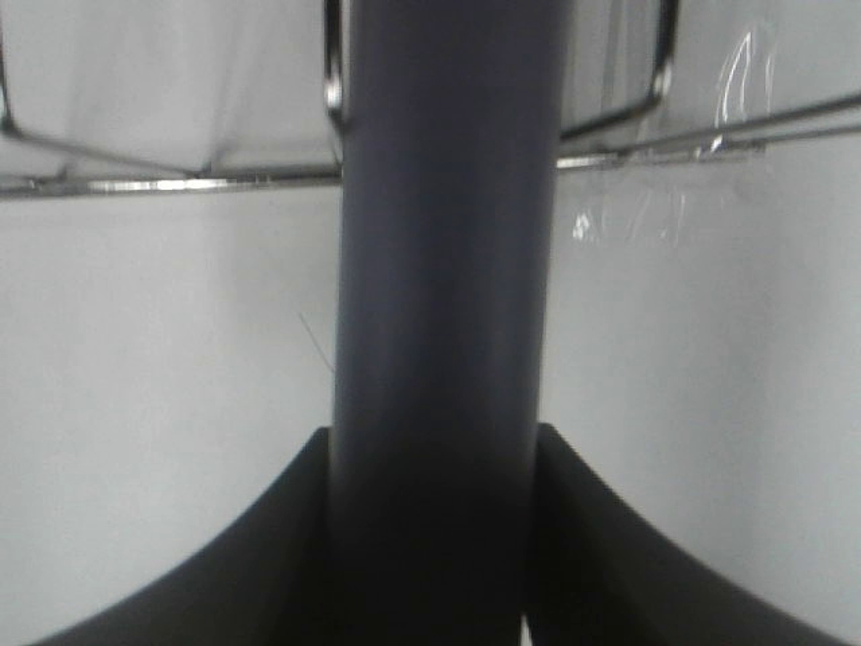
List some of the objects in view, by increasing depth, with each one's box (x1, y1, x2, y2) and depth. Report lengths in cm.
clear plastic wrap: [560, 0, 786, 246], 18.9 cm
metal wire rack: [0, 0, 861, 199], 19.4 cm

